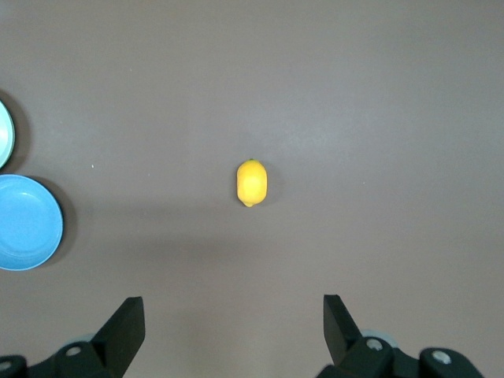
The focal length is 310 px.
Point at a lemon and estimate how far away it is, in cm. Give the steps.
Pixel: (250, 175)
Opposite edges: (252, 159), (252, 205)
Apparent size = 205 - 159 = 46 px
True size ≈ 8.8 cm
Depth = focal length × true size / apparent size = 310 × 8.8 / 46 = 59.3 cm
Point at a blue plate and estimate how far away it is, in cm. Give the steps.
Pixel: (30, 213)
Opposite edges: (31, 179), (31, 268)
Apparent size = 268 - 179 = 89 px
True size ≈ 18.4 cm
Depth = focal length × true size / apparent size = 310 × 18.4 / 89 = 64.1 cm
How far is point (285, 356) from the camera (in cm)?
66.7
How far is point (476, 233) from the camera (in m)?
0.633
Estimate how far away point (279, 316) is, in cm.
65.7
